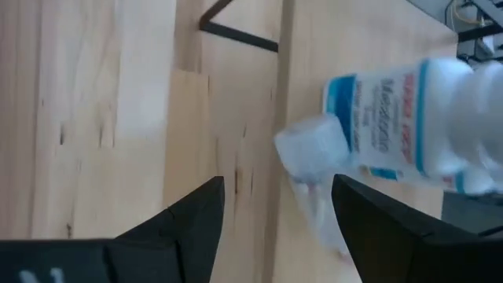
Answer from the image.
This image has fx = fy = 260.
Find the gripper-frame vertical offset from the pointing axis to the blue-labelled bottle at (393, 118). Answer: up by 0.027 m
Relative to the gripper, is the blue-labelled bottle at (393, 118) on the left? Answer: no
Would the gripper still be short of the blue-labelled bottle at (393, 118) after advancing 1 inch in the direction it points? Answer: no
